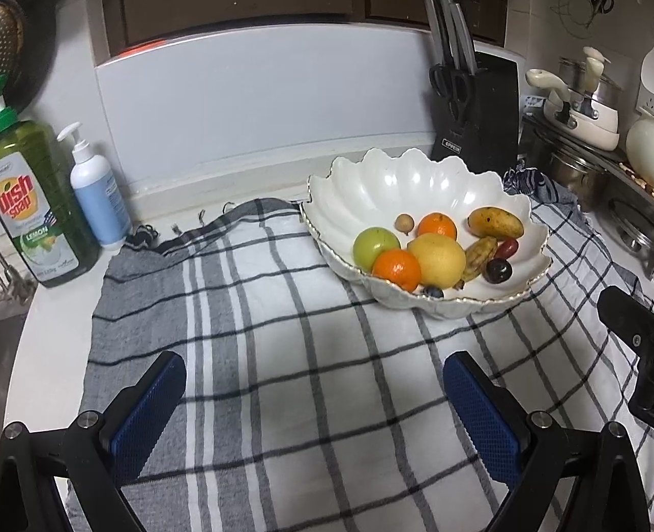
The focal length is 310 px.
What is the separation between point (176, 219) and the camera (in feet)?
1.380

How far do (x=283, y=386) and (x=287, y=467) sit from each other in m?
0.069

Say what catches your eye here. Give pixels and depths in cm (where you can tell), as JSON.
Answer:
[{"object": "white scalloped bowl", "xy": [389, 178], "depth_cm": 42.3}, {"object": "checked cloth", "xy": [297, 377], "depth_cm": 25.1}, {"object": "pump bottle", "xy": [94, 194], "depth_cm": 30.6}, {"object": "dish soap bottle", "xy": [35, 204]}]

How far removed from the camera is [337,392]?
24.2cm

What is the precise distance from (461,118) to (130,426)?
508 mm

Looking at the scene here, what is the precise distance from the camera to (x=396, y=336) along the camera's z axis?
281 millimetres

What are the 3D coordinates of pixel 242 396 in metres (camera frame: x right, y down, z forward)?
(-0.068, 0.108, 0.235)

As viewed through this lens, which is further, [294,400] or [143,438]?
[294,400]

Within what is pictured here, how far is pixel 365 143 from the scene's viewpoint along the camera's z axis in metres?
0.490

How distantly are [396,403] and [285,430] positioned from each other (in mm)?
91

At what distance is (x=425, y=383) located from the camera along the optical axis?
245 millimetres

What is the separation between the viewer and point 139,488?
164 mm

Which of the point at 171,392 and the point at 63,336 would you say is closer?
the point at 171,392

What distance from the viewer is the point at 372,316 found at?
299 millimetres

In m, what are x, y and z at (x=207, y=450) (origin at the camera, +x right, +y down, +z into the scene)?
(-0.091, 0.143, 0.199)

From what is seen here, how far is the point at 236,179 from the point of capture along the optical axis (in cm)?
44.1

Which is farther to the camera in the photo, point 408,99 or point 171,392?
point 408,99

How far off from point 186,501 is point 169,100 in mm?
446
